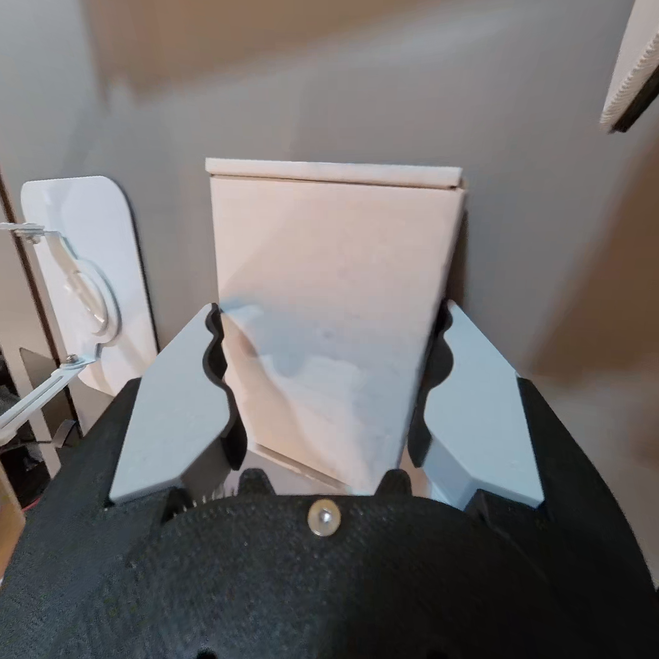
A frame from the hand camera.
The camera sees the closed white mailer box at <331, 249> at a depth of 0.109 meters.
As for the surface at <377, 85> and the surface at <590, 577>, the farther away is the surface at <377, 85>.
In this image, the depth of the surface at <568, 460> is roughly 0.064 meters.
The depth of the surface at <41, 317> is 0.350 meters.
